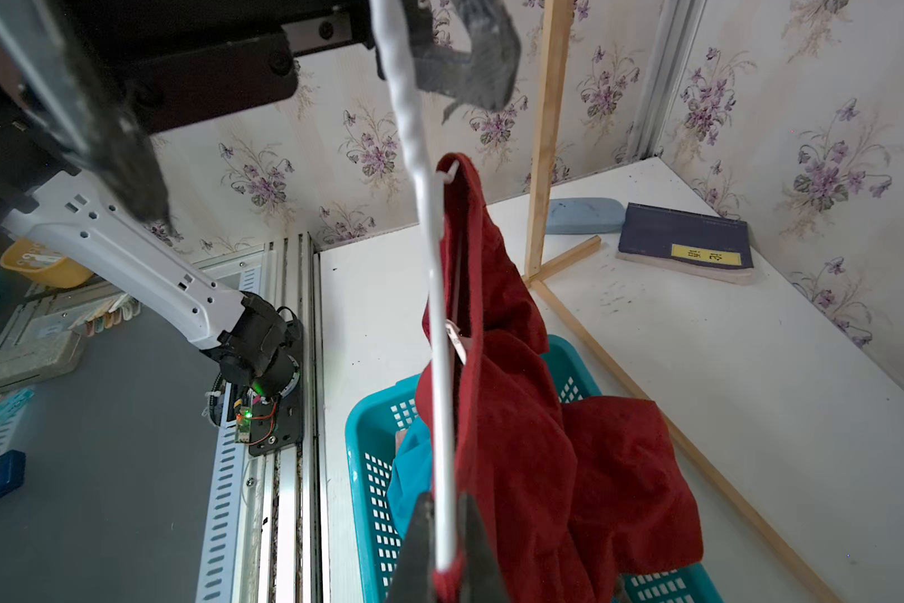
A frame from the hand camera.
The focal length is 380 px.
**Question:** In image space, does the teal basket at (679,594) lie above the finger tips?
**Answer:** No

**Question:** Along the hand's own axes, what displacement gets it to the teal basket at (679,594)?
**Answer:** Right 191 millimeters, down 249 millimeters and forward 113 millimeters

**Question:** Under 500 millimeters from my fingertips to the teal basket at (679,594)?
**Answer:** Yes

